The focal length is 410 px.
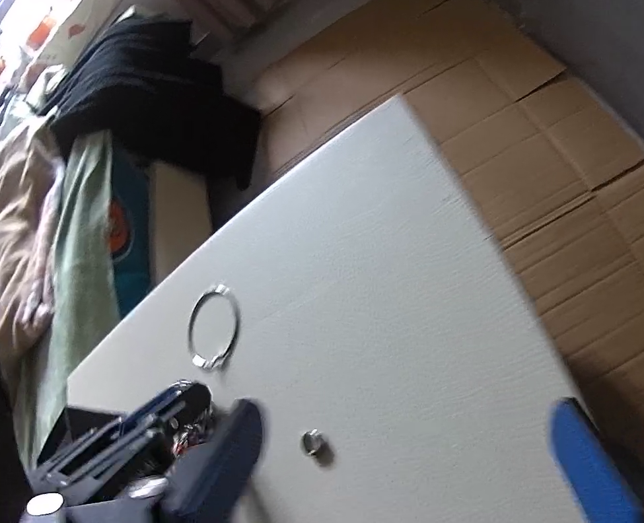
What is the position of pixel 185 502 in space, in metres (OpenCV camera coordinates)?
(-0.032, 0.050, 0.074)

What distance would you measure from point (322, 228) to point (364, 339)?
0.228 feet

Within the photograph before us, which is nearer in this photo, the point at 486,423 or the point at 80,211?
the point at 486,423

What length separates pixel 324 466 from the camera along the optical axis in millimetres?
180

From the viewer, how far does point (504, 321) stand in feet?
0.495

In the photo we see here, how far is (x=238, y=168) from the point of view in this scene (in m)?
1.027

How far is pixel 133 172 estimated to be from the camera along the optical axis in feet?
2.496

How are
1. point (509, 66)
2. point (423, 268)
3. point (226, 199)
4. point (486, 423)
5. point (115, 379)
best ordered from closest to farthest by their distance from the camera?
point (486, 423) → point (423, 268) → point (115, 379) → point (509, 66) → point (226, 199)

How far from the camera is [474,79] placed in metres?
0.750

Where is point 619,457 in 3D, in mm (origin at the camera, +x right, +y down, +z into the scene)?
(60, 41, 60)

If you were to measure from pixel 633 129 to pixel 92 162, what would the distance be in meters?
0.953

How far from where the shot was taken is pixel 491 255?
0.535 ft

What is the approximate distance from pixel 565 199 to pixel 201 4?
1381 mm

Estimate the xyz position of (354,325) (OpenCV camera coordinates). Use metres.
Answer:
(0.015, 0.031, 0.195)

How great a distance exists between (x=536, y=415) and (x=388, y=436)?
0.066 meters

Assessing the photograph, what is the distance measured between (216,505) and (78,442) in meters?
0.186

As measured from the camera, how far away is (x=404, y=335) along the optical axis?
17.7 centimetres

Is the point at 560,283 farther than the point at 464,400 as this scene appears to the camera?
Yes

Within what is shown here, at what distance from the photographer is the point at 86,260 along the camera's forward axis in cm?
53.1

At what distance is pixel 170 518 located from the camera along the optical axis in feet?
0.229

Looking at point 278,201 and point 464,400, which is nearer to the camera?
point 464,400

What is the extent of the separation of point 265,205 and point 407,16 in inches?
38.09

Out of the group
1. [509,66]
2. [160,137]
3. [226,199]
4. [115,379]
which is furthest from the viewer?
[226,199]
